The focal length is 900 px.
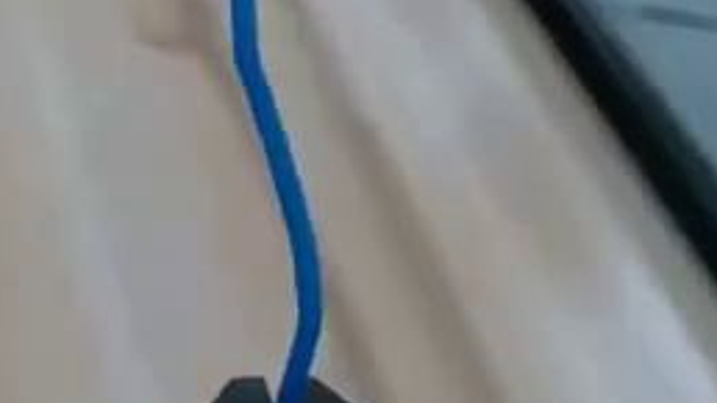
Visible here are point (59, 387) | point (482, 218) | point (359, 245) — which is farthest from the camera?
point (482, 218)

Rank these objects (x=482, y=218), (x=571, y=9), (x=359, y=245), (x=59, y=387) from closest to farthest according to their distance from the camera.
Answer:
(x=59, y=387) → (x=359, y=245) → (x=482, y=218) → (x=571, y=9)

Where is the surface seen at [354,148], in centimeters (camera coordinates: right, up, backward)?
(-0.3, 2.0, -34.8)

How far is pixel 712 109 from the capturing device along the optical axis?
8.133ft

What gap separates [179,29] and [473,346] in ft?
0.524

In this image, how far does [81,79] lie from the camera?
300 millimetres

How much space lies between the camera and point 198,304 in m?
0.265

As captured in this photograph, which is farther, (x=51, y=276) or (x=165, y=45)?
(x=165, y=45)

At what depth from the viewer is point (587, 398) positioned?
325mm

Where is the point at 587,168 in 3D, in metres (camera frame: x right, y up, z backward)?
(0.098, 0.014, -0.420)

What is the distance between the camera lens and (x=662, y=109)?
44.5 centimetres

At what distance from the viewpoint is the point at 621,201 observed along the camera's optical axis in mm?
417

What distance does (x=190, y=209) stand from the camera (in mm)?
287

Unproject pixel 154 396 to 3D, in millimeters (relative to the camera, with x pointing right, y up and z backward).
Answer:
(-56, -53, -237)

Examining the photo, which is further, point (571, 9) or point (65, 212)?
point (571, 9)

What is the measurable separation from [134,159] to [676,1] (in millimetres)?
2762

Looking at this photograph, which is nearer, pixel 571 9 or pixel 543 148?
pixel 543 148

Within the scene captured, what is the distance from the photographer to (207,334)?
0.851 ft

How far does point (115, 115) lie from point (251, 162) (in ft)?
0.166

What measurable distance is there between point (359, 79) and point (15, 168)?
0.162 metres

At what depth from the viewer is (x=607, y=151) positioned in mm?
436

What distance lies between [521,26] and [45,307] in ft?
1.023
